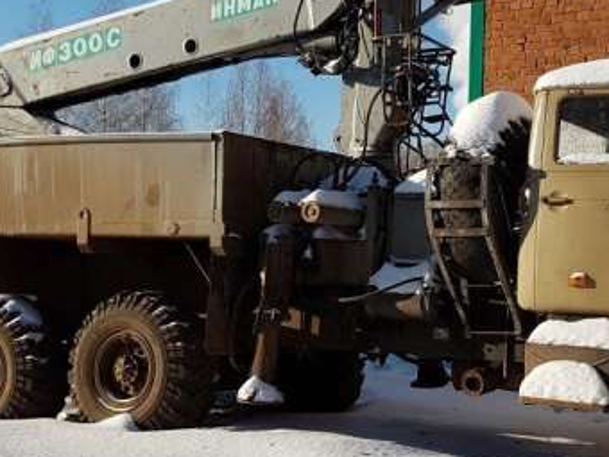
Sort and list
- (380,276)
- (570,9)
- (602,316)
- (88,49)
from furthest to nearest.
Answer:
(570,9) > (88,49) > (380,276) > (602,316)

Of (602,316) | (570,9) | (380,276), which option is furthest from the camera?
(570,9)

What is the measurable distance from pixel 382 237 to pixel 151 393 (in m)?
1.95

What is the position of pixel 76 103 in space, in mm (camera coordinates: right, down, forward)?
(-2083, -1160, 9540)

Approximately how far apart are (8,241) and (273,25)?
2.71m

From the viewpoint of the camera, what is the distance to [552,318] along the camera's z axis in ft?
19.0

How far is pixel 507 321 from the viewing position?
6.25 m

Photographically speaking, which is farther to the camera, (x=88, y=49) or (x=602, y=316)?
(x=88, y=49)

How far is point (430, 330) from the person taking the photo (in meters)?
6.61

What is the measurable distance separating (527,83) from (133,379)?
6064 millimetres

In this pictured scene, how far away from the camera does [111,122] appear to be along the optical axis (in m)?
33.5

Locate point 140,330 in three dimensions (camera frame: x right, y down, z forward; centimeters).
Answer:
(-113, 72, 711)

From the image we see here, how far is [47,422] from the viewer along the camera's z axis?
7239 millimetres

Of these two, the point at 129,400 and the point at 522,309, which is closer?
the point at 522,309

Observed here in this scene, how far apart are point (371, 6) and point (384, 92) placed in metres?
0.66

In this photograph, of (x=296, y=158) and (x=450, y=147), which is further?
(x=296, y=158)

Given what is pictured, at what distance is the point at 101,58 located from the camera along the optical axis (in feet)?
29.3

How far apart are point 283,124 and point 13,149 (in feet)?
139

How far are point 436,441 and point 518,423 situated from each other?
1.23m

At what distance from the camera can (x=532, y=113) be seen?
6.24 m

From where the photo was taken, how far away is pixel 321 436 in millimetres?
6376

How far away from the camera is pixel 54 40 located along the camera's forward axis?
923 cm

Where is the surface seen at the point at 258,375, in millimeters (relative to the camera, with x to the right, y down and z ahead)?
(-295, 984, 6621)
